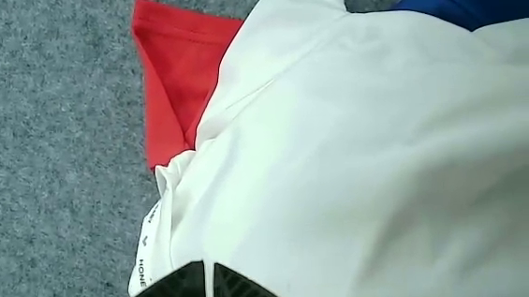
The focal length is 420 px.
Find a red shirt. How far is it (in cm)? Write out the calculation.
Position in the image: (178, 80)
Edge pixels: (155, 165), (189, 10)
Span in the image = √((189 - 155)² + (165 - 10)²) = 159 px
Actual span ≈ 9.5 cm
Depth = focal length × actual span / span in the image = 420 × 9.5 / 159 = 25.1 cm
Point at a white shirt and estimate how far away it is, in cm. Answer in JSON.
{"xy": [351, 183], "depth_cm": 16.2}
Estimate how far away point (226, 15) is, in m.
0.26
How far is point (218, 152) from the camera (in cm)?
20.1
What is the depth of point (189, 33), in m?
0.26
